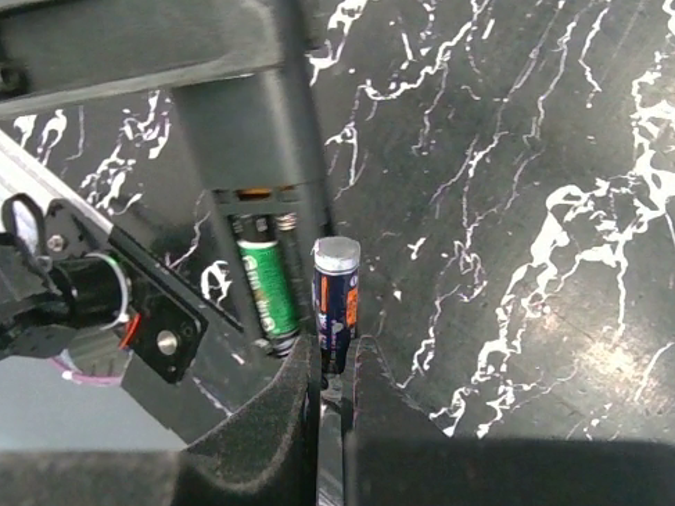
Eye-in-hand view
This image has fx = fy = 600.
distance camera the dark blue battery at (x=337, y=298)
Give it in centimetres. It's 13.0 cm away.
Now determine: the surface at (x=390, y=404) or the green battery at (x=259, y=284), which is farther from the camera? The green battery at (x=259, y=284) is further.
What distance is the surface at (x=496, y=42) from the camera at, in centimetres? 35.6 cm.
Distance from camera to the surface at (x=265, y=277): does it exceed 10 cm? Yes
